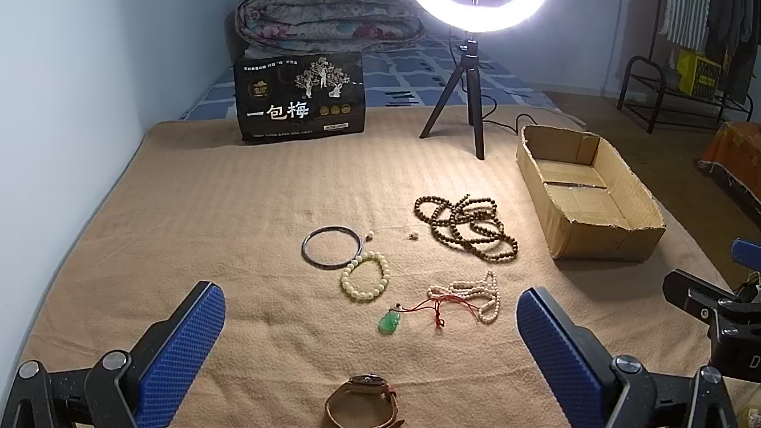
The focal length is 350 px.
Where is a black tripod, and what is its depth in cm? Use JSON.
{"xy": [466, 67], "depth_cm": 56.5}
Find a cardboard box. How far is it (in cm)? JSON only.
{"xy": [596, 211], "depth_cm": 44.7}
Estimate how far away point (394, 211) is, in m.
0.466
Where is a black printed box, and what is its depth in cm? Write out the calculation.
Location: (288, 98)
Edges: (297, 55), (303, 138)
Apparent span = √((303 - 297)² + (138 - 55)²) = 83 px
Actual span ≈ 15.2 cm
Distance = focal length · actual span / apparent span = 350 · 15.2 / 83 = 64.1 cm
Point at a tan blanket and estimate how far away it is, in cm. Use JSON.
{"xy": [200, 206], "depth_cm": 47.2}
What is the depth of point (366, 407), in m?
0.252
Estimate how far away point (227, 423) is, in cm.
23.2
